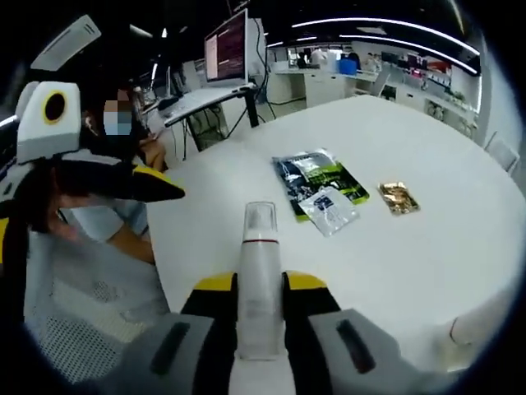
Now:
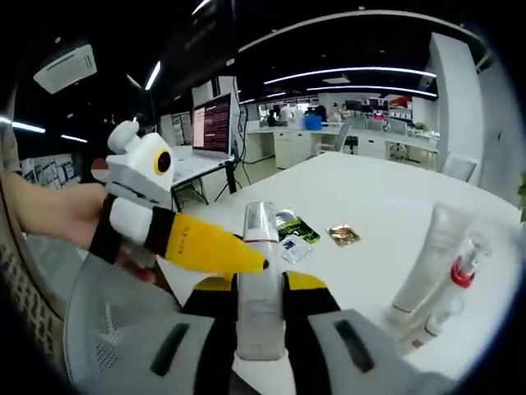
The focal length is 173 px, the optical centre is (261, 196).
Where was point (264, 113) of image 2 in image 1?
[293, 56]
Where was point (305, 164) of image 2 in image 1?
[339, 102]
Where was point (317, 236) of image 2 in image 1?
[365, 194]
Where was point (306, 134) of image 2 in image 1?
[340, 78]
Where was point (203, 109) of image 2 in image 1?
[215, 37]
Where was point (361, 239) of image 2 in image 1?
[420, 208]
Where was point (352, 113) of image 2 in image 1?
[389, 65]
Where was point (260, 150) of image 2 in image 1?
[289, 91]
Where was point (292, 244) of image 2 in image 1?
[329, 203]
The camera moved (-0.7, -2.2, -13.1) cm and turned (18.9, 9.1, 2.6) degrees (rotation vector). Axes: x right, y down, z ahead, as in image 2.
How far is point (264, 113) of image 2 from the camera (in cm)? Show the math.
In image 1: (293, 56)
Lens distortion: too large to triangulate
Depth by eye ≈ 483.7 cm
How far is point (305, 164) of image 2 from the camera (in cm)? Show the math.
In image 1: (339, 102)
Lens distortion: too large to triangulate
Depth by eye ≈ 91.7 cm
